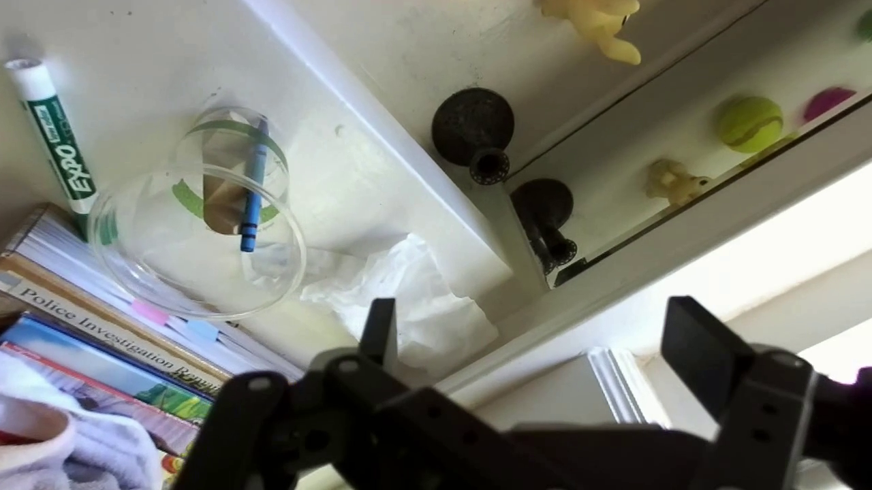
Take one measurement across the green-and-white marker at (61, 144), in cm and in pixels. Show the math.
Physical span ≈ 9.0 cm
Edges: (22, 59), (90, 208)
Apparent span = √((90 - 22)² + (208 - 59)²) = 164 px
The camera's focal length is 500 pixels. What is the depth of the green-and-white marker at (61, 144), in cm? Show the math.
Distance = focal length · physical span / apparent span = 500 · 9.0 / 164 = 27.4 cm
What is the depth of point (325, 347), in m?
0.446
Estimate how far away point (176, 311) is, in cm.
35.7
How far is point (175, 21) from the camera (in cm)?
26.8
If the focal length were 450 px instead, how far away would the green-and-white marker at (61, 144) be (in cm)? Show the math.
Distance = focal length · physical span / apparent span = 450 · 9.0 / 164 = 24.7 cm
